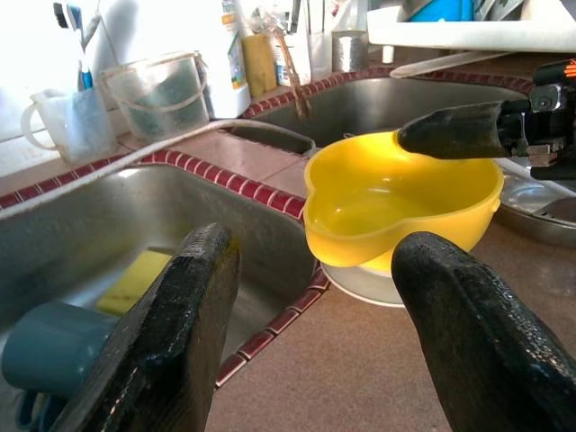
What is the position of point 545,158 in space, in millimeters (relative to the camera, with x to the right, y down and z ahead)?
(128, -29, 181)

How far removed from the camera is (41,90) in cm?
42.5

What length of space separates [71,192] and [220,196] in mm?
167

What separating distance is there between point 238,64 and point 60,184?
278mm

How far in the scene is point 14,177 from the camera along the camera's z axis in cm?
41.4

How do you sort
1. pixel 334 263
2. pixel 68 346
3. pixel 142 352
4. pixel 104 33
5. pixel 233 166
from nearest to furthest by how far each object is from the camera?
1. pixel 142 352
2. pixel 334 263
3. pixel 68 346
4. pixel 233 166
5. pixel 104 33

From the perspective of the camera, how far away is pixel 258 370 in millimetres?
179

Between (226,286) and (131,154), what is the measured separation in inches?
15.36

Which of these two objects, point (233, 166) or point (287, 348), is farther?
point (233, 166)

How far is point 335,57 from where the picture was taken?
0.71 m

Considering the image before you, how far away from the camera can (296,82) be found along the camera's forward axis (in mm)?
626

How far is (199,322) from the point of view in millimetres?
64

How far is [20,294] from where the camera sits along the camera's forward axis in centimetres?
38.9

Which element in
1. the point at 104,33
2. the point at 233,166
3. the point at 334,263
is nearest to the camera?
the point at 334,263

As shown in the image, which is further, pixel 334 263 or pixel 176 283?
pixel 334 263

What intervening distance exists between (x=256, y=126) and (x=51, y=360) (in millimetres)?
378

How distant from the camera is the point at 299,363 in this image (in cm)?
18.1

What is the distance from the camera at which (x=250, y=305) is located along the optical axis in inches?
15.75

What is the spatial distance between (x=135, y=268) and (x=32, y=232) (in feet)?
0.38

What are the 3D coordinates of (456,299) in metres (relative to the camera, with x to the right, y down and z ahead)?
(0.033, 0.017, 0.071)

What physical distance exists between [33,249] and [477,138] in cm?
42.8

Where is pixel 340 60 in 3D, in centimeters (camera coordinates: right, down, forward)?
(9.7, -30.4, 70.7)

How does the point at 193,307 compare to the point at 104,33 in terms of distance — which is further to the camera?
the point at 104,33
